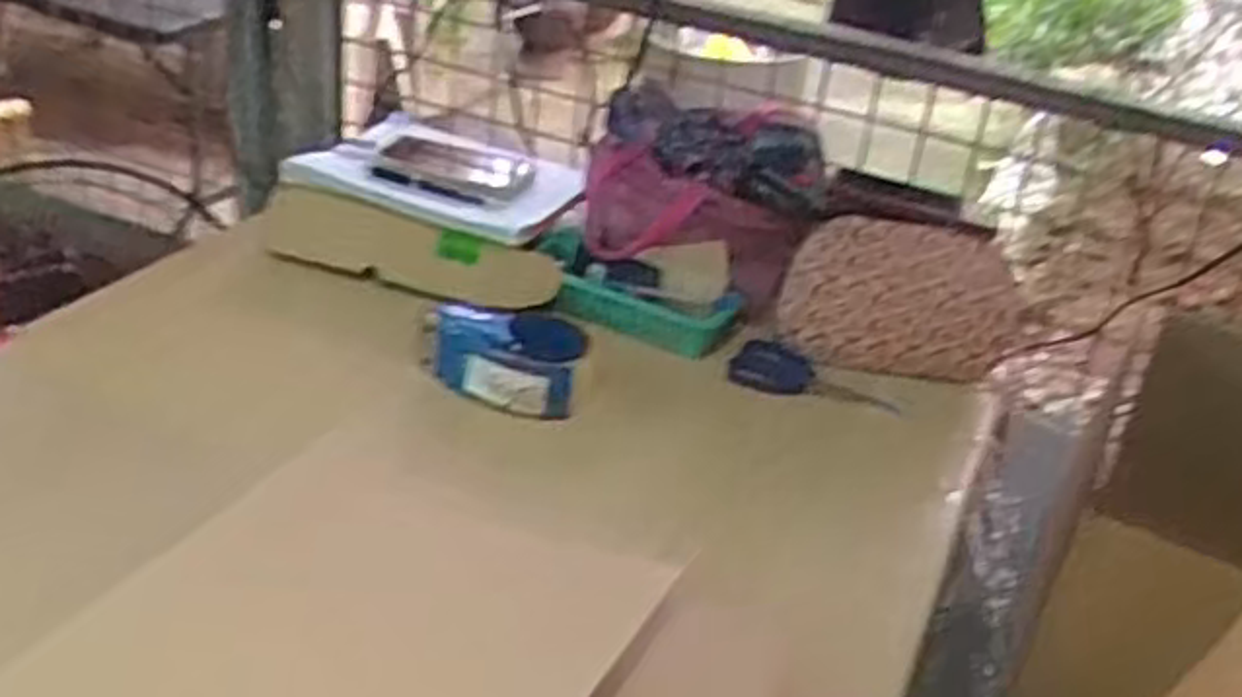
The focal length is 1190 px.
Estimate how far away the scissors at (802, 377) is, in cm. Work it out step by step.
Edge pixels: (726, 368), (900, 412)
Actual size across the view ≈ 18.0 cm
Size in pixels = √((900 − 726)² + (412 − 368)²) = 179 px
Distance from the camera = focal length × actual size / size in pixels = 1190 × 18.0 / 179 = 119.7 cm
